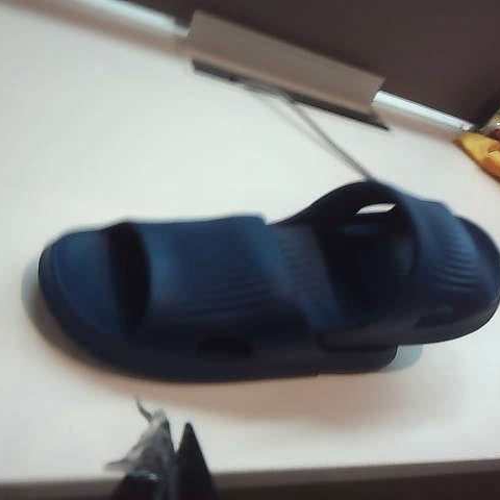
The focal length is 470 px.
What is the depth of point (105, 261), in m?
0.307
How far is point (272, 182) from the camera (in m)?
0.523
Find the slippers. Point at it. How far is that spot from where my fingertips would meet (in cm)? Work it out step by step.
Where the fingertips would meet: at (174, 440), depth ≈ 9.5 cm
Slippers: at (275, 286), depth ≈ 28.9 cm
Ahead = object depth - fingertip depth = 28.9 - 9.5 = 19.4 cm
Right of the fingertips ≈ 4.3 cm
Down from the fingertips ≈ -1.6 cm
Total distance = √(ahead² + right² + down²) = √(19.4² + 4.3² + (-1.6)²) = 19.9 cm
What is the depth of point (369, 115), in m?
0.826
